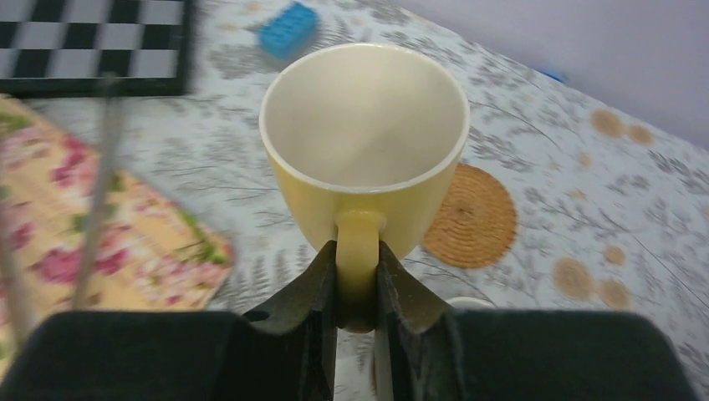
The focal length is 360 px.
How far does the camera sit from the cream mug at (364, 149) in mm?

The distance from the camera to the cream mug at (364, 149) is 186 millimeters.

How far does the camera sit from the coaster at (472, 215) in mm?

The distance from the camera to the coaster at (472, 215) is 343 millimeters.

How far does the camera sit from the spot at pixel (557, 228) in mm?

The distance from the camera to the spot at pixel (557, 228) is 352 millimeters.

